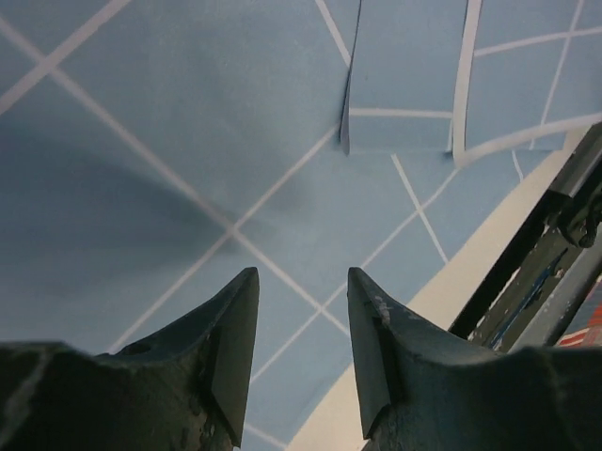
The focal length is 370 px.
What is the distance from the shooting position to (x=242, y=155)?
142 mm

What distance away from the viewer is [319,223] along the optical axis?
179 mm

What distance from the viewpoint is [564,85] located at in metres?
0.228

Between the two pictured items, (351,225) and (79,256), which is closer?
(79,256)

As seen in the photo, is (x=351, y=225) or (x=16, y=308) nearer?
(x=16, y=308)

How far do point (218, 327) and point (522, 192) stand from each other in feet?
0.892

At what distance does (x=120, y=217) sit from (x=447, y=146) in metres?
0.166

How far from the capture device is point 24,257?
118 millimetres

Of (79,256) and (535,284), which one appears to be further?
(535,284)

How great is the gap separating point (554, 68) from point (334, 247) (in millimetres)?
176

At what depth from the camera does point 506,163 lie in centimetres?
24.4

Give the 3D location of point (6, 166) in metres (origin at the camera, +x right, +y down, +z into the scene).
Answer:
(-0.087, -0.017, 0.105)

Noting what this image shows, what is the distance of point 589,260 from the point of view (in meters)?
0.431

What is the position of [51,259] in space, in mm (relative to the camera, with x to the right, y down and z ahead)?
(-86, 12, 122)

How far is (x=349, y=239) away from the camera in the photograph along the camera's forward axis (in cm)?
19.5

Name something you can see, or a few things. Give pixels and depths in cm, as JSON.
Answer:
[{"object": "cloth", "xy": [188, 122], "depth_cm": 12.6}]

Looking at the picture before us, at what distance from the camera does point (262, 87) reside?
13.4 centimetres
